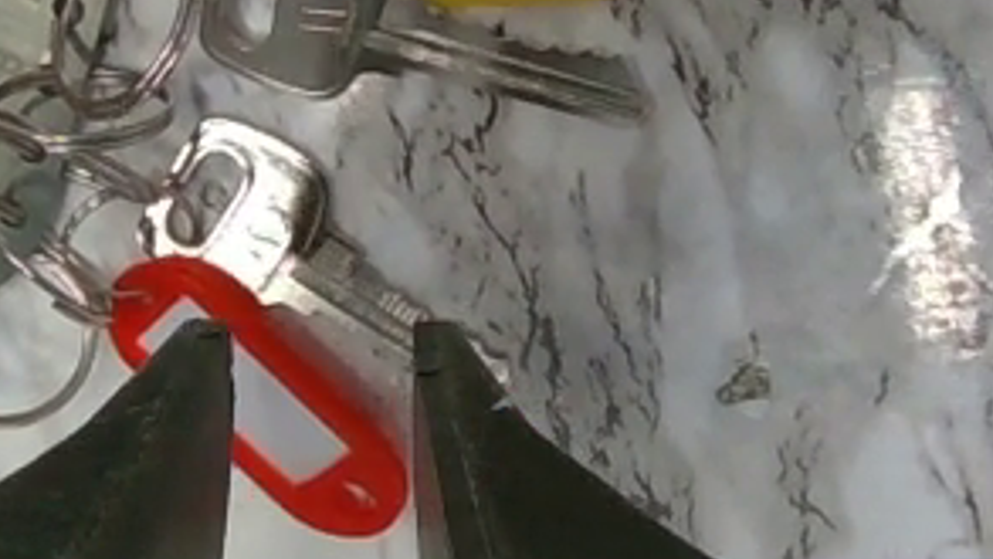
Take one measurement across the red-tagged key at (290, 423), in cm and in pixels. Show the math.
Real span ≈ 4.9 cm
Edges: (131, 272), (391, 519)
Span in pixels = √((391 − 131)² + (519 − 272)²) = 359 px
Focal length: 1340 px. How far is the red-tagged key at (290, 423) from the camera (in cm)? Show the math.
Distance = focal length × real span / span in pixels = 1340 × 4.9 / 359 = 18.3 cm
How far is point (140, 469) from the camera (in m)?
0.099
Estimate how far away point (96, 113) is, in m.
0.170
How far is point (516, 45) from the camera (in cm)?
15.4
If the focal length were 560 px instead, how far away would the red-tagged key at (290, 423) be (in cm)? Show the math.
Distance = focal length × real span / span in pixels = 560 × 4.9 / 359 = 7.6 cm
